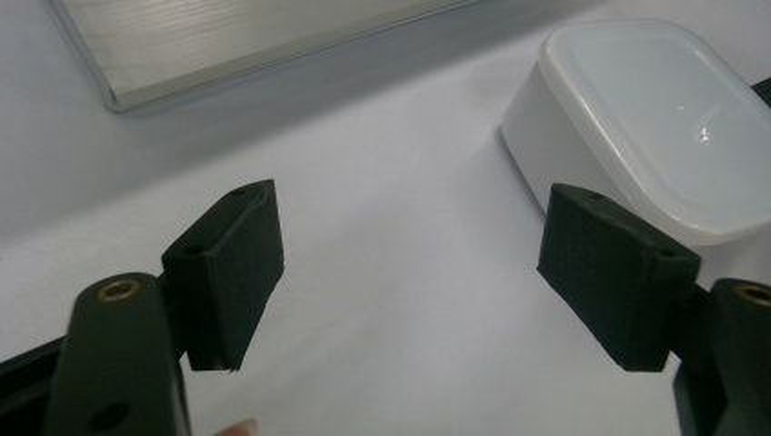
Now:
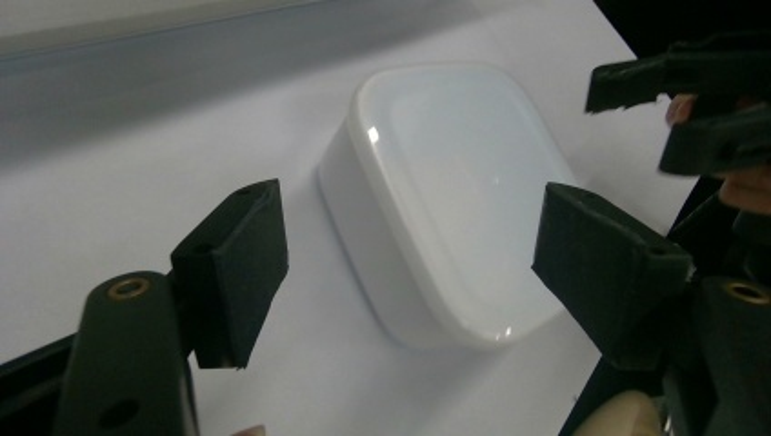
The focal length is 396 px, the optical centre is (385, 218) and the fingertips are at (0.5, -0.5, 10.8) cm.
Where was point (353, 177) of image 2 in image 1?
[543, 114]
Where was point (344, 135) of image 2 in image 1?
[534, 77]
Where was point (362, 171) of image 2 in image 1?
[555, 103]
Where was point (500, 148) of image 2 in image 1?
[680, 80]
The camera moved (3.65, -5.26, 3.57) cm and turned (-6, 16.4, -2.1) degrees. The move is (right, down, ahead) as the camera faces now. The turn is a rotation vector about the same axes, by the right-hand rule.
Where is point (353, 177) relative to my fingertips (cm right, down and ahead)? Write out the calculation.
In image 1: (543, 114)
Lens distortion: small
With the camera's turn undone = (543, 114) rotated by (6, -16.4, 2.1) degrees = (429, 81)
Parallax in y = 81 - 177 = -96 px
Pixels from centre = 81 - 218 = -137 px
Depth = (focal length * move down - pixels from centre * move ahead) / parallax = (396 * (-5.26) - (-137) * 3.57) / (-96) = (-2082.96 - (-489.09)) / (-96) = -1593.87 / (-96) = 16.6 cm
Right of the camera = (x - centre x) * depth / focal length = (353 - 385) * 16.6 / 396 = -1.3 cm
Down from the camera = (y - centre y) * depth / focal length = (177 - 218) * 16.6 / 396 = -1.7 cm
Offset = (right, down, depth) - fingertips = (-1.3, -1.7, 16.6) - (0.5, -0.5, 10.8) = (-1.8, -1.2, 5.8) cm
If I closed now, would that point be between the fingertips? no
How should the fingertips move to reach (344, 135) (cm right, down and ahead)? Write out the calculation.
In image 1: (534, 77)
Lens distortion: small
With the camera's turn undone = (534, 77) rotated by (6, -16.4, 2.1) degrees = (423, 43)
Parallax in y = 43 - 135 = -92 px
Pixels from centre = 43 - 218 = -175 px
Depth = (focal length * move down - pixels from centre * move ahead) / parallax = (396 * (-5.26) - (-175) * 3.57) / (-92) = (-2082.96 - (-624.75)) / (-92) = -1458.21 / (-92) = 15.9 cm
Right of the camera = (x - centre x) * depth / focal length = (344 - 385) * 15.9 / 396 = -1.6 cm
Down from the camera = (y - centre y) * depth / focal length = (135 - 218) * 15.9 / 396 = -3.3 cm
Offset = (right, down, depth) - fingertips = (-1.6, -3.3, 15.9) - (0.5, -0.5, 10.8) = (-2.1, -2.8, 5.1) cm
If I closed now, would that point be between the fingertips? no
